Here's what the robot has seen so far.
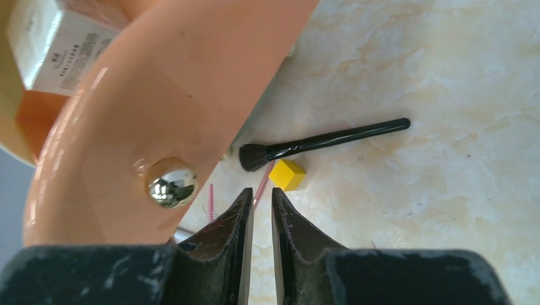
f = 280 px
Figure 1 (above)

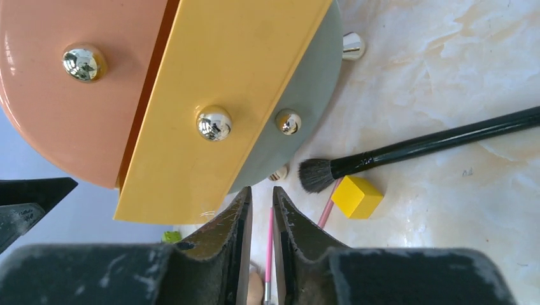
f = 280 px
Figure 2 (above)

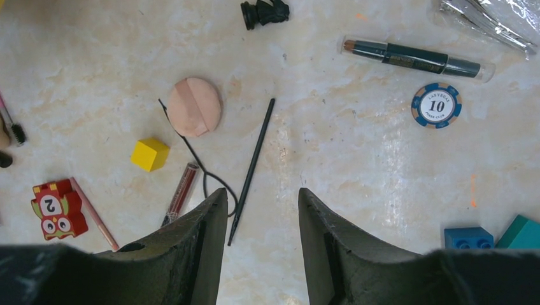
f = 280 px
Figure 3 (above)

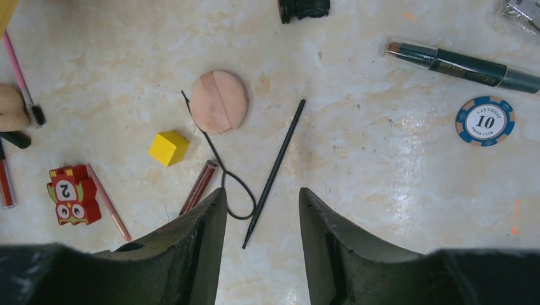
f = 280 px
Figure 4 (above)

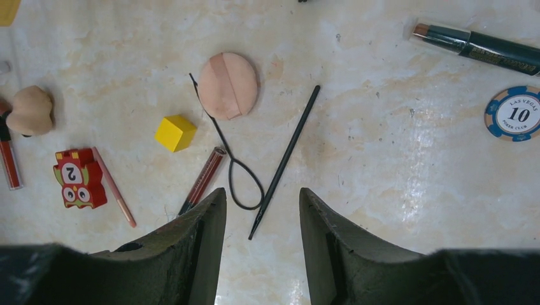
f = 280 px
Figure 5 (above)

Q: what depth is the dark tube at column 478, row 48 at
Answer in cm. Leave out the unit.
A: 18.6
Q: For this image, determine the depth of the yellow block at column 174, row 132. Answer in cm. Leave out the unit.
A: 25.6
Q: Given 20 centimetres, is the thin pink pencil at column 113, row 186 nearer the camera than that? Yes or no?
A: No
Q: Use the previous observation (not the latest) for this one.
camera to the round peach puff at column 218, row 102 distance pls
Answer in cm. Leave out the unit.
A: 25.9
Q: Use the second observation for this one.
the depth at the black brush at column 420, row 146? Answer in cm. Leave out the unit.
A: 19.4
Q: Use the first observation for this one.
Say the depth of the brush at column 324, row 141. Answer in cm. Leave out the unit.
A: 28.3
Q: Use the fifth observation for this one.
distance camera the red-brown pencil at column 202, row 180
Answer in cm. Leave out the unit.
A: 27.8
